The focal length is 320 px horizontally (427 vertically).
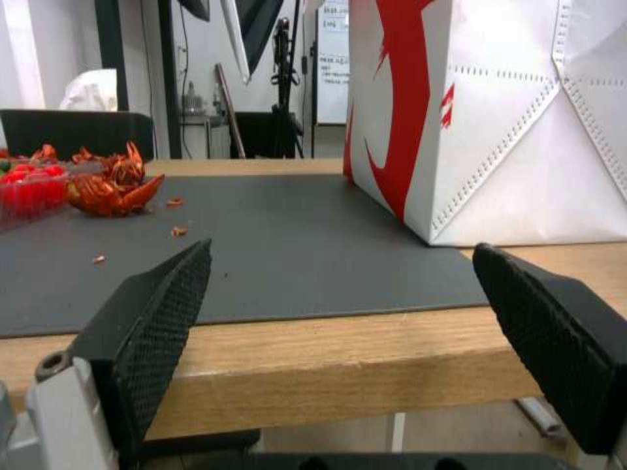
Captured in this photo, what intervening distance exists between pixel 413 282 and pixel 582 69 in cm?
16.2

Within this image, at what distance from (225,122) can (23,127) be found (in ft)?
6.255

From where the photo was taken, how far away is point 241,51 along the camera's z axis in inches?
46.15

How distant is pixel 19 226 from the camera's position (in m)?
0.268

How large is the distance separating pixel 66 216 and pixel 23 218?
0.029m

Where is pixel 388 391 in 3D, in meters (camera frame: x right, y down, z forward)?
(0.029, 0.045, 0.123)

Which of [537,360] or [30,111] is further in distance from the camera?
[30,111]

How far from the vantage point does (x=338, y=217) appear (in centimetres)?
29.4

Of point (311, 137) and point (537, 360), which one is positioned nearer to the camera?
point (537, 360)

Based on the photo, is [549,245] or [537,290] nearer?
[537,290]

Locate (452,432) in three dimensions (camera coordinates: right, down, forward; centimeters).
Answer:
(51.0, 53.5, 115.6)

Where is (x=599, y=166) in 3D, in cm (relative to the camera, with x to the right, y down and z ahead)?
(19.8, -3.8, 21.7)

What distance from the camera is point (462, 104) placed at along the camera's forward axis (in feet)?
0.666

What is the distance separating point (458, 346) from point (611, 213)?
0.607ft

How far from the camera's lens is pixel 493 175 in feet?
0.698

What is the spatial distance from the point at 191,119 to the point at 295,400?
5.975ft

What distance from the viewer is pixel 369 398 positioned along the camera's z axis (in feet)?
0.401

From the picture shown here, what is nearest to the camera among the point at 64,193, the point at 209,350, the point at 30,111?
the point at 209,350

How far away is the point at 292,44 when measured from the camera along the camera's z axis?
6.351 feet

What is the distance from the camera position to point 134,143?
0.644 meters

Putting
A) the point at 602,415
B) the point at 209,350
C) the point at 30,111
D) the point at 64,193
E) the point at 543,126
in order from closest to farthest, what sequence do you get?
1. the point at 602,415
2. the point at 209,350
3. the point at 543,126
4. the point at 64,193
5. the point at 30,111

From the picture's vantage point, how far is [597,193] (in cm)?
22.0

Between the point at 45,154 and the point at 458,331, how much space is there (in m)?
0.516
